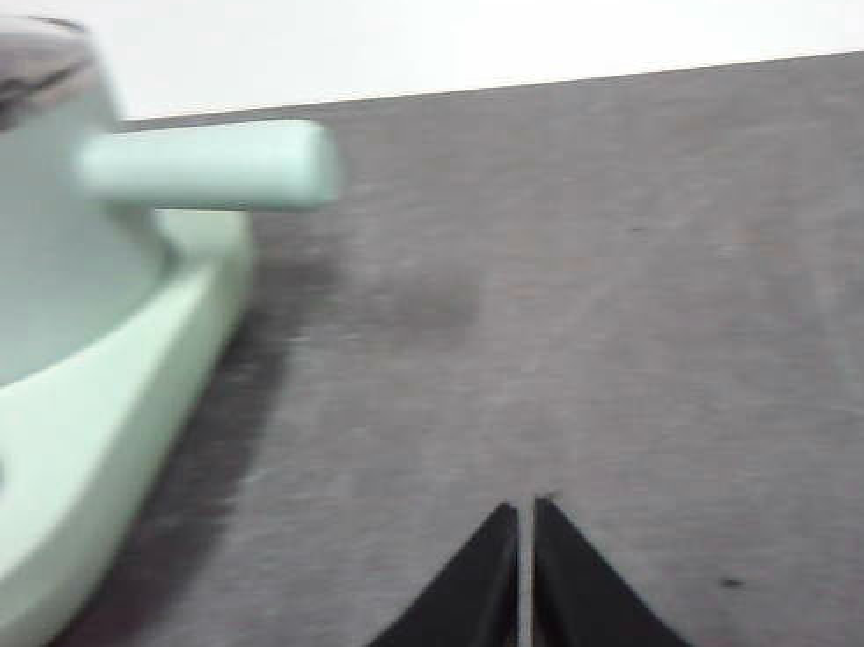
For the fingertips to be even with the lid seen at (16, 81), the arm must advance 16.5 centimetres.
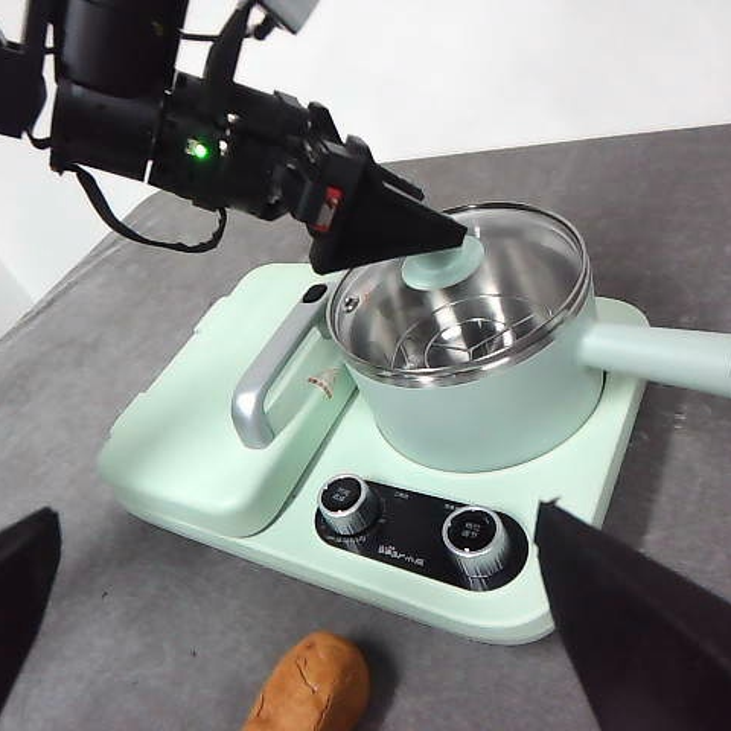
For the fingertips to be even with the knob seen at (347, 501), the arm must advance 26.0 centimetres.
